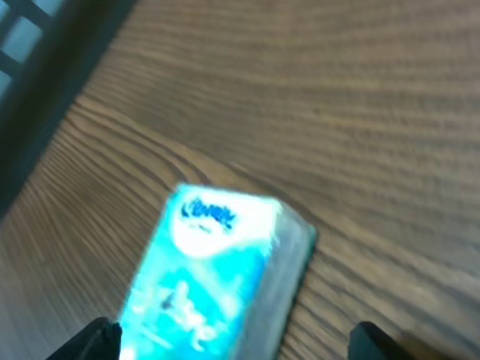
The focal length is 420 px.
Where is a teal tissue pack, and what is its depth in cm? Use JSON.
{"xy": [229, 248], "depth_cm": 12.8}
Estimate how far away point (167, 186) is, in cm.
20.3
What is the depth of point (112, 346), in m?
0.09
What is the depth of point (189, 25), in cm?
25.5
